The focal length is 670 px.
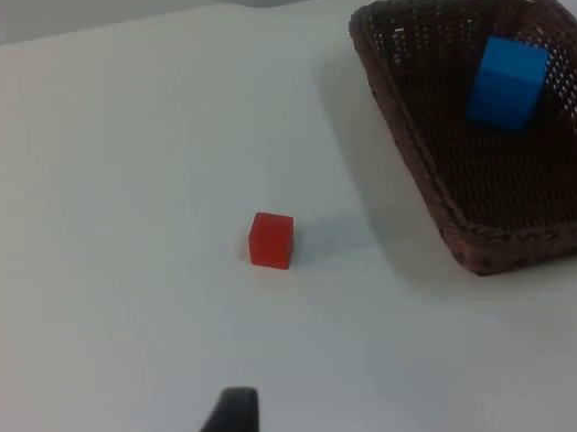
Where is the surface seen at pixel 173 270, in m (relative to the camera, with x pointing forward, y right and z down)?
(0.497, -0.085, 0.040)

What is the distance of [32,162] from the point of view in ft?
1.905

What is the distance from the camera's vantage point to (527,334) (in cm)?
45.3

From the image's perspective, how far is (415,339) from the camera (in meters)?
0.452

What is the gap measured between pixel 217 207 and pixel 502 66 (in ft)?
0.827

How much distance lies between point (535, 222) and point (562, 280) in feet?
0.160

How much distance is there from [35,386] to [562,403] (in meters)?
0.332

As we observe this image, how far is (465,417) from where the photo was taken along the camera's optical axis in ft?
1.357

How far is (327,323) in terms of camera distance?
0.463m

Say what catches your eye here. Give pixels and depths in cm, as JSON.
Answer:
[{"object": "red block", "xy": [273, 239], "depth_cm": 47.9}, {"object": "basket", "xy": [404, 136], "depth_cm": 49.6}]

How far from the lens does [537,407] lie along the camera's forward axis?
418mm

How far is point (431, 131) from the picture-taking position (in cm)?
58.1

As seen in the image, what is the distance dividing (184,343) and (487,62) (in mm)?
326

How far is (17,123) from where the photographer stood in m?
0.616

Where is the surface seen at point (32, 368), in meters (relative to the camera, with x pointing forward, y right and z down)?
(0.442, -0.169, 0.101)

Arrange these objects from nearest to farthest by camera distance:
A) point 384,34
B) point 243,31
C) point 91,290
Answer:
point 91,290
point 384,34
point 243,31

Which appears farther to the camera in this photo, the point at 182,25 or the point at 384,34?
the point at 182,25

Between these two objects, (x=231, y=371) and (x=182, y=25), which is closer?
(x=231, y=371)
